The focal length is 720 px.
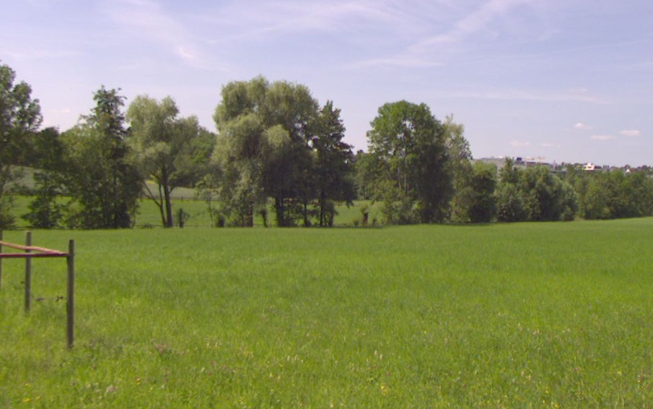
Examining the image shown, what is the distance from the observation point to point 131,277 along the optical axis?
54.5 feet

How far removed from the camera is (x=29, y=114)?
73.0 metres

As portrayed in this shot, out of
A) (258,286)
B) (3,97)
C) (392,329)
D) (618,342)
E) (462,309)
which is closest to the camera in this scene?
(618,342)

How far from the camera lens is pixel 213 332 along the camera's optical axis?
30.8ft

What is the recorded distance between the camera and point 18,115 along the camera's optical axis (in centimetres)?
7172

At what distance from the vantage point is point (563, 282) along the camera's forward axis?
1791 cm

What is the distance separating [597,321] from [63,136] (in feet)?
244

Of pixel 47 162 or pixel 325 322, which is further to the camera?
pixel 47 162

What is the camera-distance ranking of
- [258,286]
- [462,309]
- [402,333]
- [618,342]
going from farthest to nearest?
[258,286]
[462,309]
[402,333]
[618,342]

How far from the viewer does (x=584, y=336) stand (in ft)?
28.4

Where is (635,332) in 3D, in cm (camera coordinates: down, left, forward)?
(158, -399, 926)

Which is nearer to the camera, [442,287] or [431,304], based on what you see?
[431,304]

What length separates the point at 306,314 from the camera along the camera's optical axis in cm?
1114

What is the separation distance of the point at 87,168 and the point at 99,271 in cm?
6022

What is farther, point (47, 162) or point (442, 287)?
point (47, 162)

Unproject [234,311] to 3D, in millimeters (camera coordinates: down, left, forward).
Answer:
(1705, 1516, 11866)

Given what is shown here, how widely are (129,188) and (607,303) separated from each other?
7078cm

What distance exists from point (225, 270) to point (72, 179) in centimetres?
6306

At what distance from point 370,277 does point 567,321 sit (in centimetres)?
779

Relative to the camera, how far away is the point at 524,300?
47.5 ft

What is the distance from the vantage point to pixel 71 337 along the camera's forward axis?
8475 millimetres

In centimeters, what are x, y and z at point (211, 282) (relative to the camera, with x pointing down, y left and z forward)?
(166, 253, 1566)

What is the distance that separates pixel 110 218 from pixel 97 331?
73436 mm
